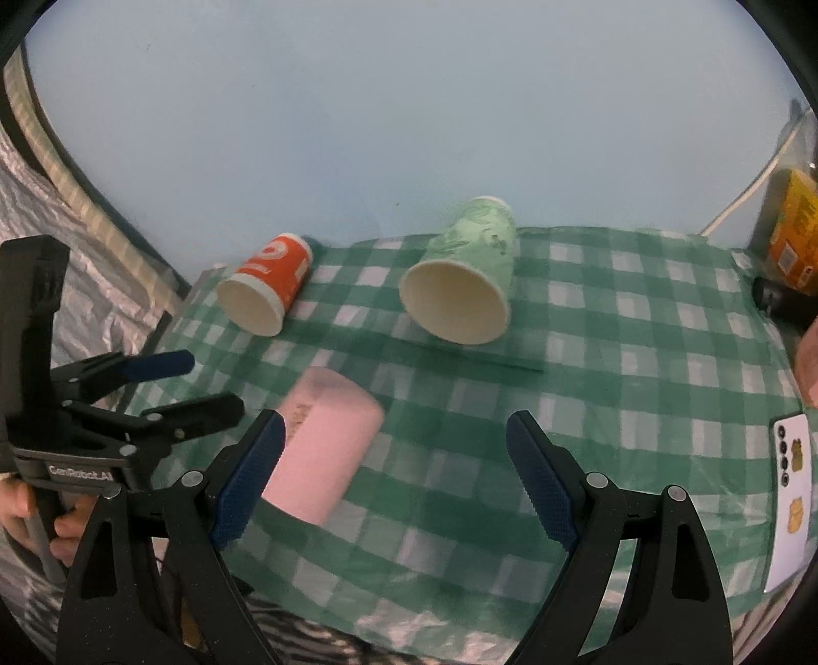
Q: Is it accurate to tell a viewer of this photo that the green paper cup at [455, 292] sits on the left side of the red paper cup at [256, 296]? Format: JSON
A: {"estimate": "no"}
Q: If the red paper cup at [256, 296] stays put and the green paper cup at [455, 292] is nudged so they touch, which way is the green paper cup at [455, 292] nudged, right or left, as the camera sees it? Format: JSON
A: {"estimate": "left"}
